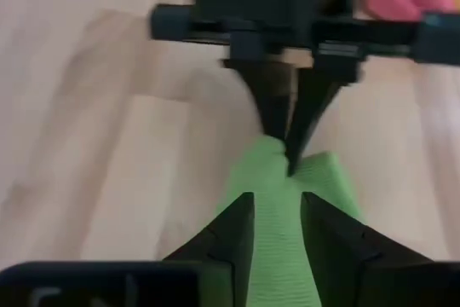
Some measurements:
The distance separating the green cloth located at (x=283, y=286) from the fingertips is 7 cm.
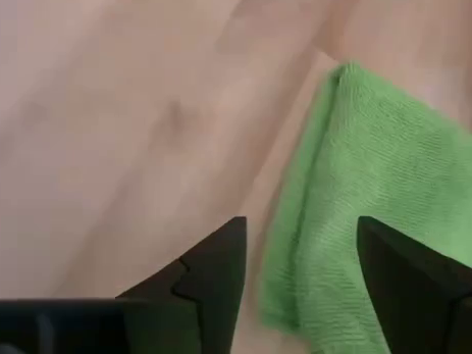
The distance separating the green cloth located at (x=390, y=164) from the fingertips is 11 cm.
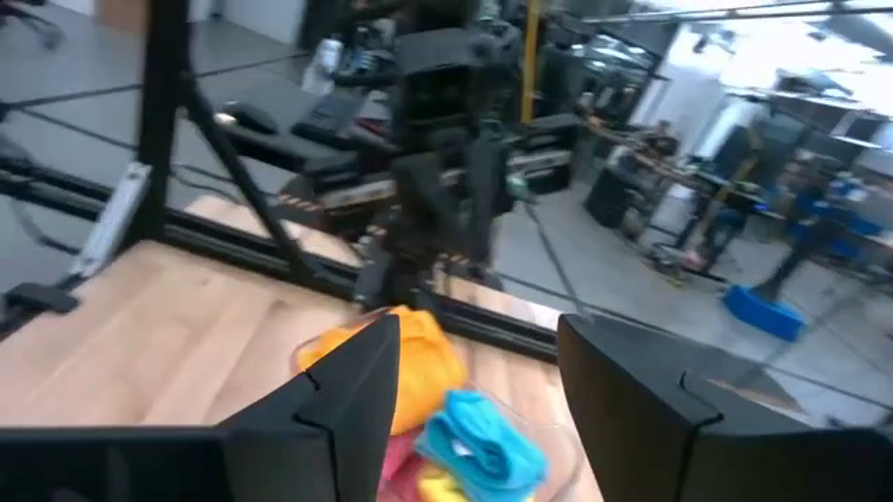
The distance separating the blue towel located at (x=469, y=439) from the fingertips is 31 cm.
